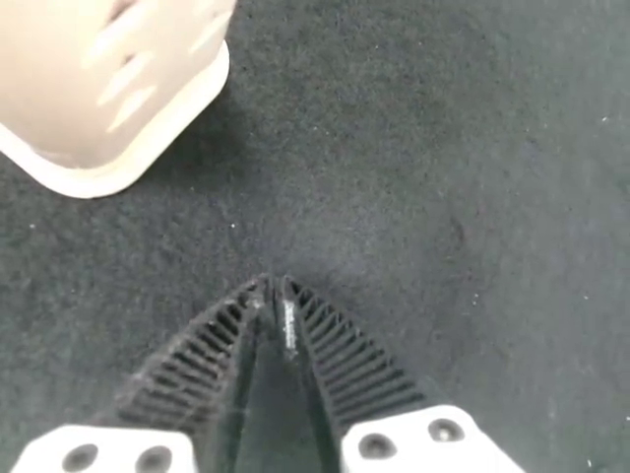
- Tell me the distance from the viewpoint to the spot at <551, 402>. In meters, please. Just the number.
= 0.180
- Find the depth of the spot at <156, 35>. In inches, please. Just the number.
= 3.4
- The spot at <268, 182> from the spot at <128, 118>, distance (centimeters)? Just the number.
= 5.4
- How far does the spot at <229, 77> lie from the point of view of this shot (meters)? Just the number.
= 0.151
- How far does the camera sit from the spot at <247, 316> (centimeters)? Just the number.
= 11.1
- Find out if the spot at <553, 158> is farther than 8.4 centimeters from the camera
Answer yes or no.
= yes
